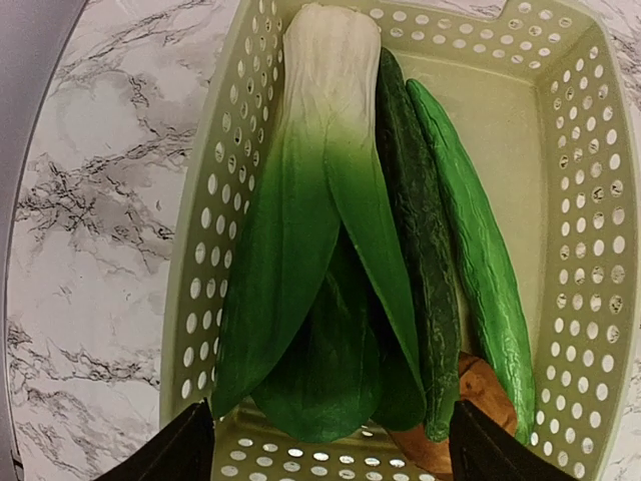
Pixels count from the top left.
Looking through the wrist camera, the vertical separation between the gripper's forward line and the basket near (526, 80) is 0.116 m up.
Relative to the end effector, the basket falls on the right.
The basket lies ahead of the gripper tips, along the gripper axis, by 0.174 m.
